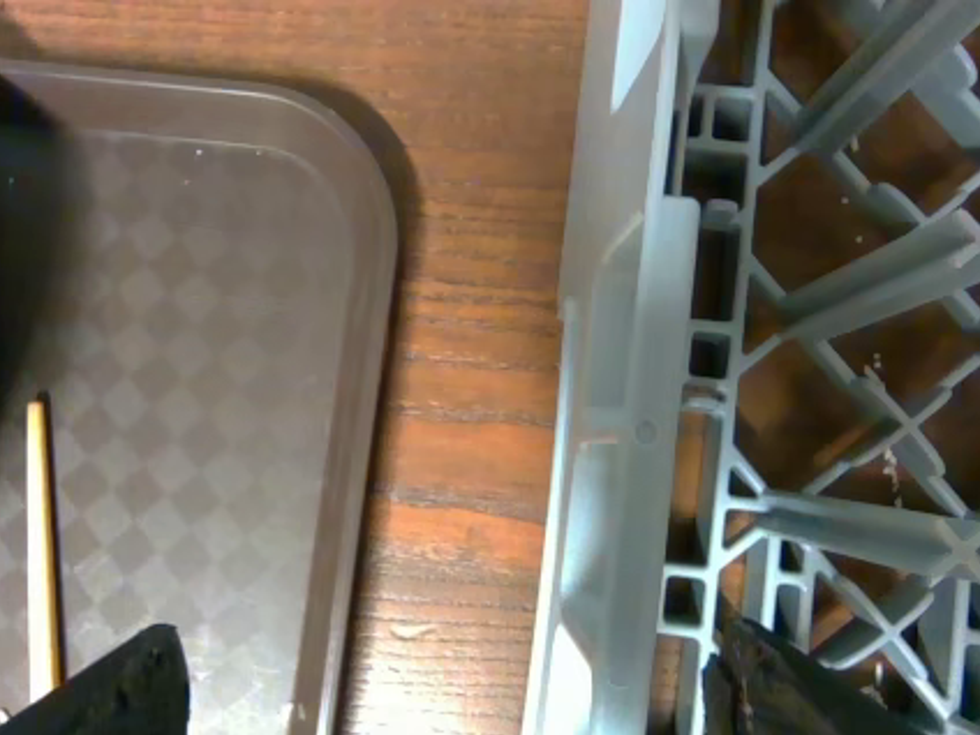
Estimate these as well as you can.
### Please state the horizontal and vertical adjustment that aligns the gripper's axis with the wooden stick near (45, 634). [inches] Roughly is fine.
5 inches left and 3 inches down

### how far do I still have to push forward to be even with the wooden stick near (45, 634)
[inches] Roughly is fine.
~4 inches

